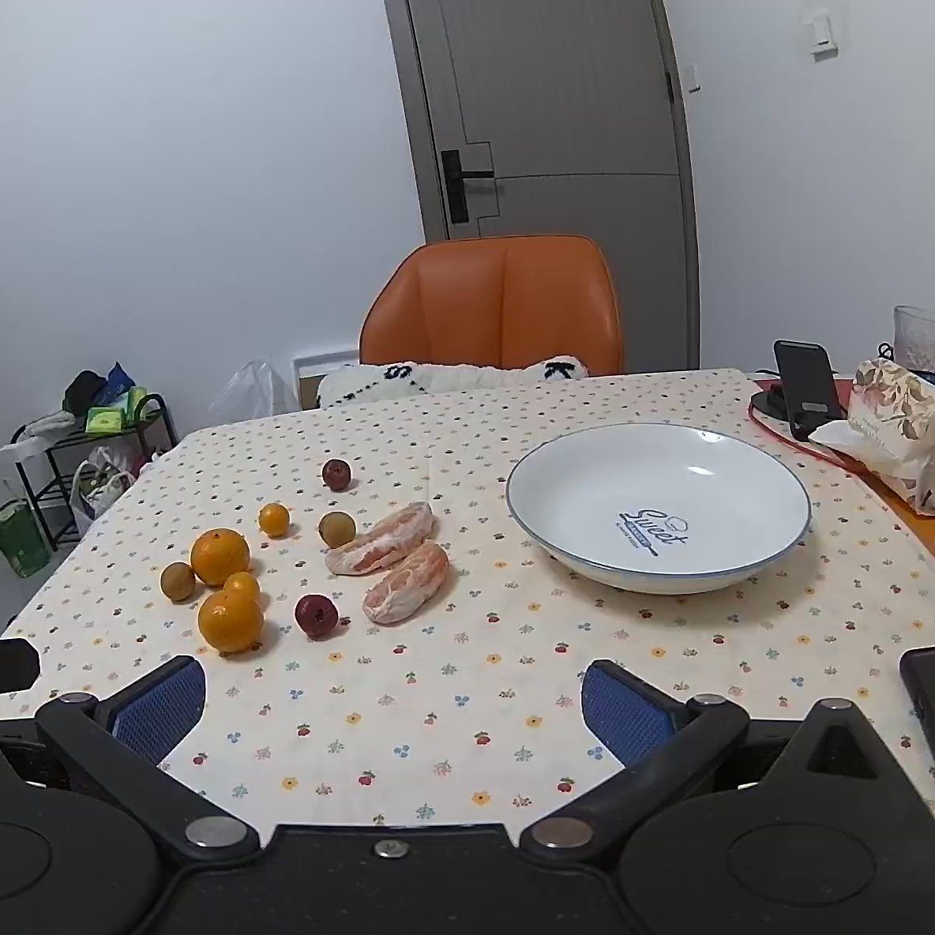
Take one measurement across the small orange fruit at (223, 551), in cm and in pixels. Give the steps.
Real size: about 4.2 cm
Edge pixels: (194, 572), (244, 538)
Size in pixels = sqrt((244 - 194)^2 + (572 - 538)^2) = 60 px
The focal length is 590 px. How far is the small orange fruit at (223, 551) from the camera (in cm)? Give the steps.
Depth = focal length * real size / size in pixels = 590 * 4.2 / 60 = 41.3 cm
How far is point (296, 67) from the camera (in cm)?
139.2
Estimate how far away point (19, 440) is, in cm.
183.3
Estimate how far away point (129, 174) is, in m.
1.575
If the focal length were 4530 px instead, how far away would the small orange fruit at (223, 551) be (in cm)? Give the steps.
Depth = focal length * real size / size in pixels = 4530 * 4.2 / 60 = 317.1 cm
